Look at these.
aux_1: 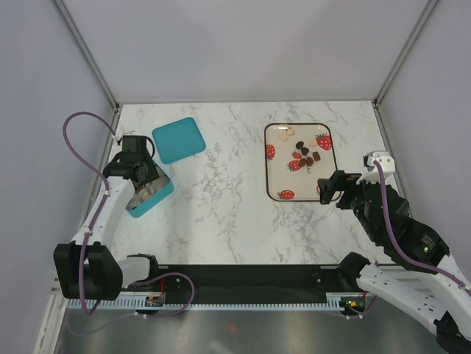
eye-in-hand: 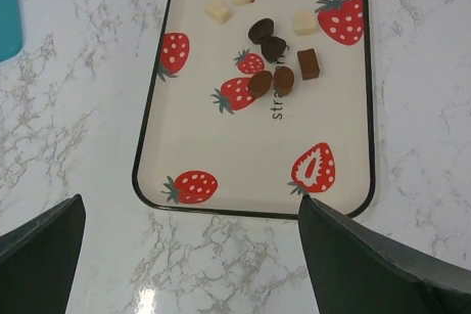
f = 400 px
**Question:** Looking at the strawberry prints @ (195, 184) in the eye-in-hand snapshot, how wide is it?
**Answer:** About 3.7 cm.

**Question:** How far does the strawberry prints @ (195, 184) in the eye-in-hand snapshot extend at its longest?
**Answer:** About 6.2 cm.

